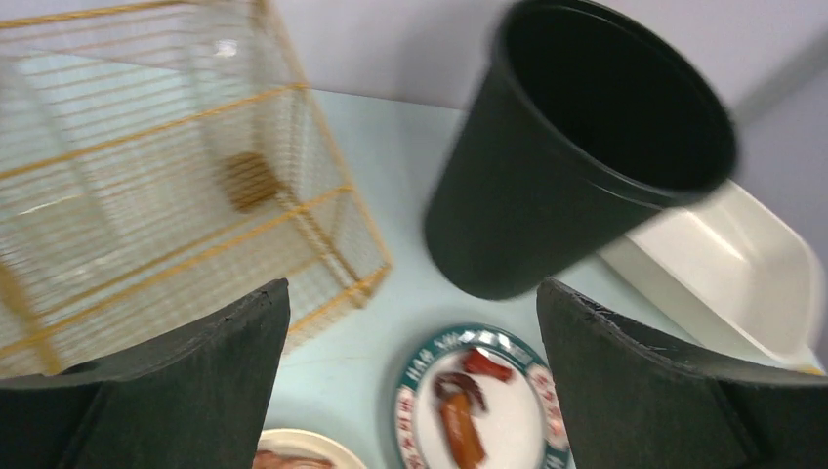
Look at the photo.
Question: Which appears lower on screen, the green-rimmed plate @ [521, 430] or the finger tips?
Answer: the green-rimmed plate @ [521, 430]

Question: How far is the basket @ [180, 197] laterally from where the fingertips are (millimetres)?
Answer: left 264 mm

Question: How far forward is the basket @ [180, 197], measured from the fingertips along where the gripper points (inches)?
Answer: 10.0 in

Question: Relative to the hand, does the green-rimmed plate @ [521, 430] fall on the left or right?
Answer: right

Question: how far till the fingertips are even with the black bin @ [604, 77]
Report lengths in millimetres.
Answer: 337 mm

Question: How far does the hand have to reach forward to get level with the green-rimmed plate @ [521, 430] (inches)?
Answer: 1.9 in

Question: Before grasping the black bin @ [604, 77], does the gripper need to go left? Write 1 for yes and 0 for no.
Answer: 0

